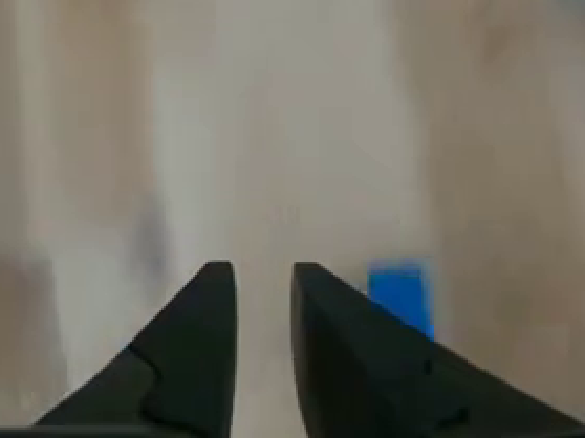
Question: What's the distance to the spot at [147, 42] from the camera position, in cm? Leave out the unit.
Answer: 23.9

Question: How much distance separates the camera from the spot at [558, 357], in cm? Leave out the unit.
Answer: 23.1

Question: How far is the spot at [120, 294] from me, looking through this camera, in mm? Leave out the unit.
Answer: 234

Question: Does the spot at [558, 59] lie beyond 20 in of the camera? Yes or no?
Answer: no

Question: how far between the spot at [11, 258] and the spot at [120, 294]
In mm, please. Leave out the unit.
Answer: 42

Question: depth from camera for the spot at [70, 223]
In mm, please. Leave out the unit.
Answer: 235

